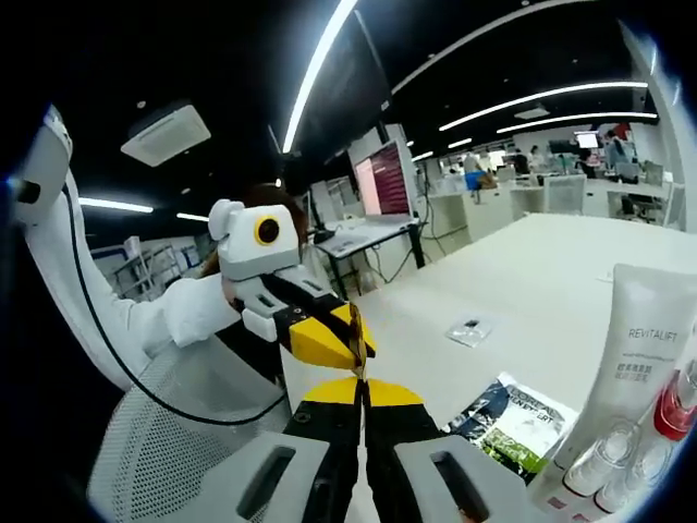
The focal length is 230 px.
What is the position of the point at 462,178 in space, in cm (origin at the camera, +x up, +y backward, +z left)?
(128.5, -277.1, -136.8)

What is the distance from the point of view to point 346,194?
4891 mm

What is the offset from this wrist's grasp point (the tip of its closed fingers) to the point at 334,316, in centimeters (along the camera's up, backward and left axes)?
(2.1, -4.2, 3.2)

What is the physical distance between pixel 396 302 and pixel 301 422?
1.486 feet

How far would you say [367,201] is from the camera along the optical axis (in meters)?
0.862

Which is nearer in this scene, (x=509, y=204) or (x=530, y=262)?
(x=530, y=262)

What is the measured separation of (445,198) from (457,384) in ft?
11.433

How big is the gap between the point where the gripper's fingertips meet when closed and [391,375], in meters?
0.194

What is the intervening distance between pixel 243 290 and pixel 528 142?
578.4 centimetres

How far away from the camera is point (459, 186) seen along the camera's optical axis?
2880 millimetres

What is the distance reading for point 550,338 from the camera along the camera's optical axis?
0.233 metres

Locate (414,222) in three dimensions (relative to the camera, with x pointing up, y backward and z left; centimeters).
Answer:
(13.7, -62.6, -14.5)

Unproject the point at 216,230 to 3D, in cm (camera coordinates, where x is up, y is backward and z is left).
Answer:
(3.9, -18.4, 13.9)

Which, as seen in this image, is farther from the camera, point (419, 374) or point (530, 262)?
point (530, 262)

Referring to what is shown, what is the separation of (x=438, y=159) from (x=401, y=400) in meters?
5.739

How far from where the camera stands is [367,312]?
50.2cm

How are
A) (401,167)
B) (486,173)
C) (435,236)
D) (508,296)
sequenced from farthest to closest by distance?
1. (435,236)
2. (486,173)
3. (401,167)
4. (508,296)

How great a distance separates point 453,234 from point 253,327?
12.488 feet

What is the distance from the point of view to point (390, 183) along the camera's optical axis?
2.210 ft

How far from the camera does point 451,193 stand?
297.6 cm

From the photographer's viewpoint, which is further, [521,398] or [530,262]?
[530,262]

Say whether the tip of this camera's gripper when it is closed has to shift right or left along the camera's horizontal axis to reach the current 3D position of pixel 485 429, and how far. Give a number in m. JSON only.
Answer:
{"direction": "right", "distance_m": 0.109}

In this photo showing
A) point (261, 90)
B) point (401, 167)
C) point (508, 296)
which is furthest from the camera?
point (261, 90)

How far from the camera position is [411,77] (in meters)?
2.528

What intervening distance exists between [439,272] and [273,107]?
10.056 feet

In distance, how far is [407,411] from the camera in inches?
2.88

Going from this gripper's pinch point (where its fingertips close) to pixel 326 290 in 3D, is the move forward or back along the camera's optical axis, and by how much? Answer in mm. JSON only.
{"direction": "forward", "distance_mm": 79}
